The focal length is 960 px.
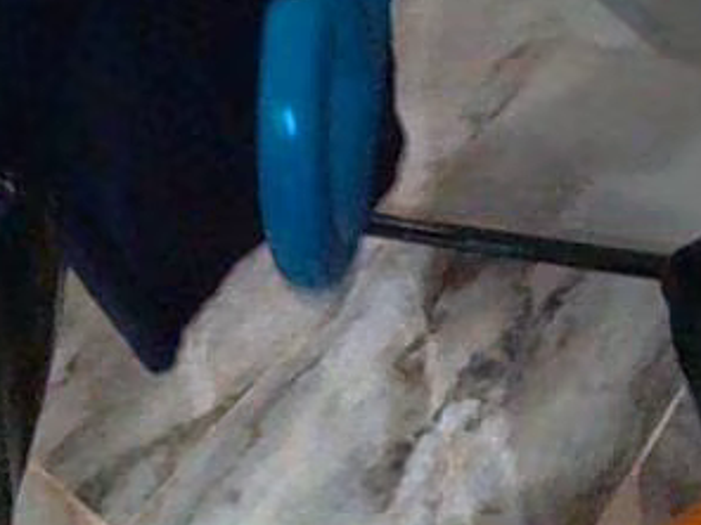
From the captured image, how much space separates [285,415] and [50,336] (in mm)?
769

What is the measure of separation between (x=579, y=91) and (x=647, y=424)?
1.289 ft

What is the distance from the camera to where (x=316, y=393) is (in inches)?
34.13

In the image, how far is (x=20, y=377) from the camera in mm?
86

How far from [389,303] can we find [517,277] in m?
0.124

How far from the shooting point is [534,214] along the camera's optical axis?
3.174 ft

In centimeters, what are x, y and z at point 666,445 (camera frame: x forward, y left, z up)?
(82.3, -26.2, -15.3)

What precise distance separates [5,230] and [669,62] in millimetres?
1083

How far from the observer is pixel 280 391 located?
2.854 feet

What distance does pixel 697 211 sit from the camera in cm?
95.5

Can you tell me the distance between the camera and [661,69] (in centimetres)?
106.7

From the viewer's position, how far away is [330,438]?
2.761 ft

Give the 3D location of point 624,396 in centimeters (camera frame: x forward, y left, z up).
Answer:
(85.0, -23.5, -11.5)

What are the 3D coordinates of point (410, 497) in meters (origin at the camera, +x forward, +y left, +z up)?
(0.807, -0.049, -0.195)

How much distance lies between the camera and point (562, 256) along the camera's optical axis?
89.4 centimetres

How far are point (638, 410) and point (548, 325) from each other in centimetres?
10.8

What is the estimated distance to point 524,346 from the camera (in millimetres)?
885

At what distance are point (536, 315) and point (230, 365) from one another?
11.22 inches
